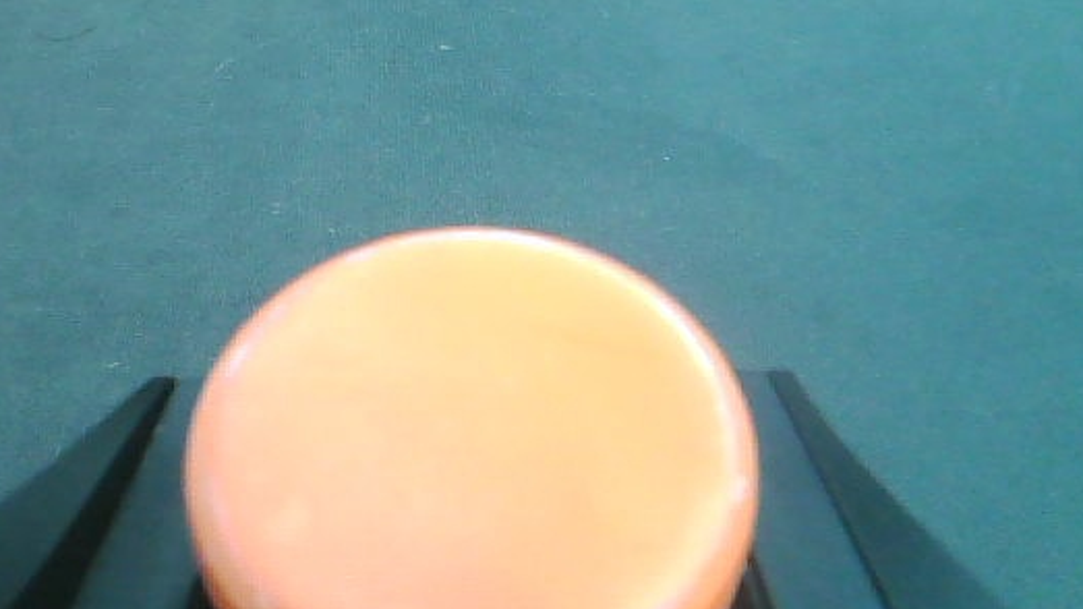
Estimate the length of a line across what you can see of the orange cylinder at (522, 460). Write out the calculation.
Real span ≈ 4.7 cm
Opposite edges: (187, 460), (756, 460)
Span in the image = 756 - 187 = 569 px
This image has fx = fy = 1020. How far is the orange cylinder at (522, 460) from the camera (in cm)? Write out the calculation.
Distance from the camera = focal length * real span / span in the image = 1020 * 4.7 / 569 = 8.4 cm
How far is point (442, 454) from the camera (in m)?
0.084
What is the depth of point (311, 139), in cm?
61.4
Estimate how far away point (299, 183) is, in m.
0.586
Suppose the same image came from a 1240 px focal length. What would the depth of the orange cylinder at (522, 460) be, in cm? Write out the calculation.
Distance from the camera = focal length * real span / span in the image = 1240 * 4.7 / 569 = 10.2 cm
